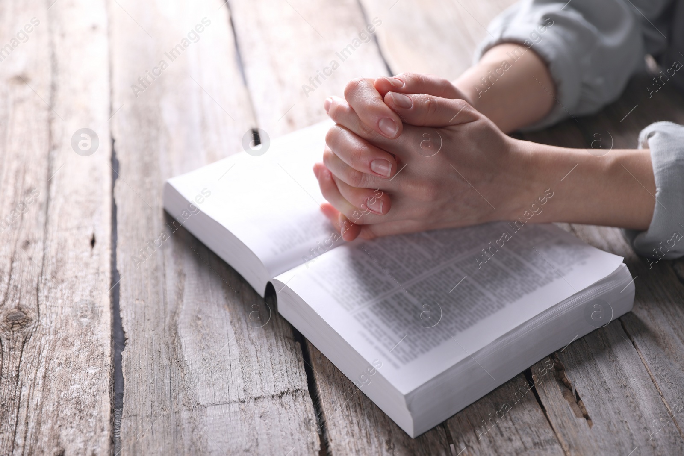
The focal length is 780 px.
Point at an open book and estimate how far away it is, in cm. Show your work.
Position in the image: (399, 282)
Endpoints: (167, 204), (605, 323)
Size in pixels = sqrt((605 - 167)^2 + (323 - 204)^2) = 454 px
Actual size: about 25.0 cm
Depth = focal length * actual size / size in pixels = 780 * 25.0 / 454 = 43.0 cm
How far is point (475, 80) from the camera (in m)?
0.537
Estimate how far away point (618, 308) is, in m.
0.429
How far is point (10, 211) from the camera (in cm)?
49.5
